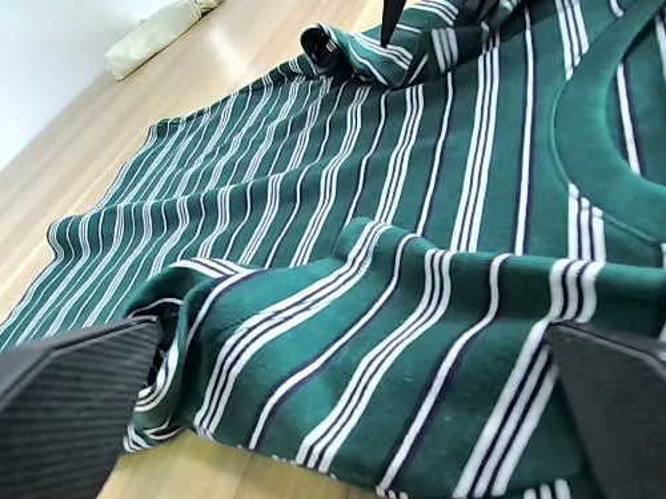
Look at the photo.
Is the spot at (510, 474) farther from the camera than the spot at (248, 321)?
nope
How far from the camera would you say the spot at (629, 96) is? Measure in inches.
around 6.0 inches
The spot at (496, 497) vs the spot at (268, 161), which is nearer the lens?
the spot at (496, 497)
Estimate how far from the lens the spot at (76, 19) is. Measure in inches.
around 30.8 inches
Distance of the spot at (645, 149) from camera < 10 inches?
yep
